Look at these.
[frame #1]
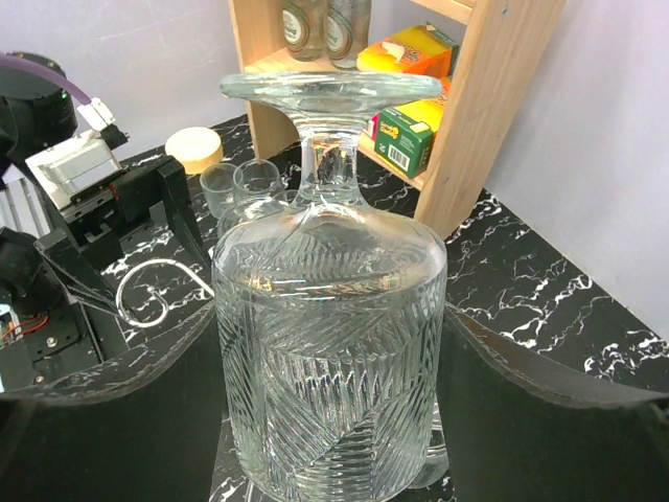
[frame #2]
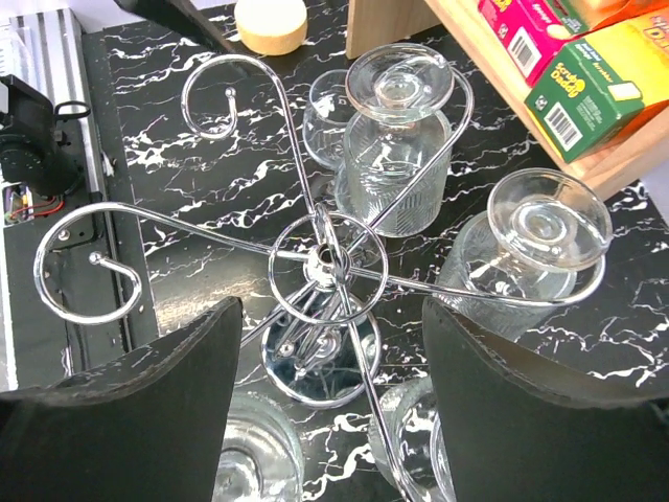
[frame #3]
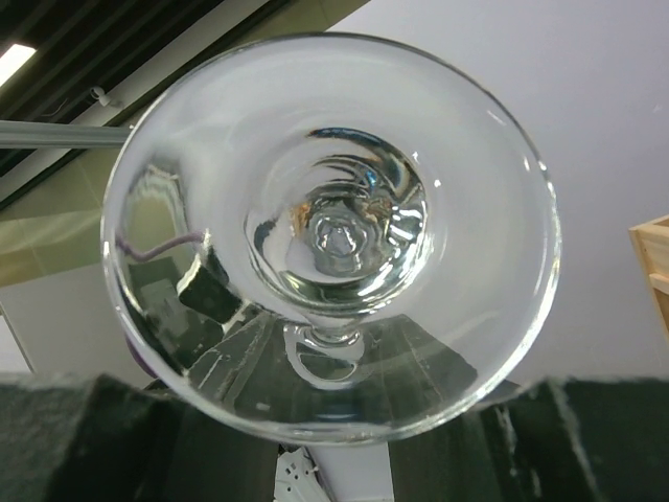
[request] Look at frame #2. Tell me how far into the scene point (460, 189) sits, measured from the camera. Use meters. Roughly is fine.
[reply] Maybe 0.58 metres.
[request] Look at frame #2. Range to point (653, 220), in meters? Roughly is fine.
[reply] I'd say 0.58 metres.
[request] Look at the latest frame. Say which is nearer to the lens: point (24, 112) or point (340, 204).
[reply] The nearer one is point (340, 204).
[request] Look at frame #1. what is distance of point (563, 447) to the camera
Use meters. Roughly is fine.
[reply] Estimated at 0.06 metres.
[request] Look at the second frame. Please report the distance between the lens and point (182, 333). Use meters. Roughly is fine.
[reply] Roughly 0.11 metres from the viewpoint.
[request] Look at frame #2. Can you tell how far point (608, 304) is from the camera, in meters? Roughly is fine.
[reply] Roughly 0.54 metres from the viewpoint.
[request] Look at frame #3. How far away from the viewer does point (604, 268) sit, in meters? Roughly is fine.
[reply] About 0.63 metres from the camera.
